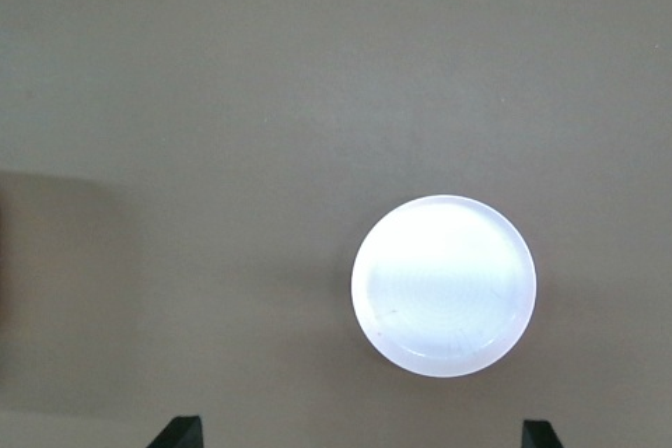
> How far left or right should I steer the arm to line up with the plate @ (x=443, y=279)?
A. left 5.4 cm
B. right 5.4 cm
B. right 5.4 cm
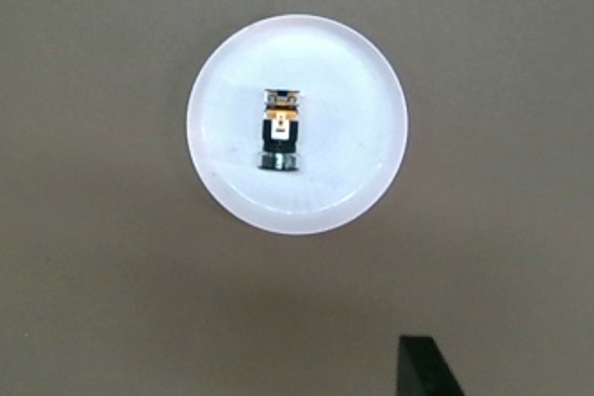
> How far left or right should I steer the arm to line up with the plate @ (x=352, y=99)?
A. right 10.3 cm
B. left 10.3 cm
A. right 10.3 cm
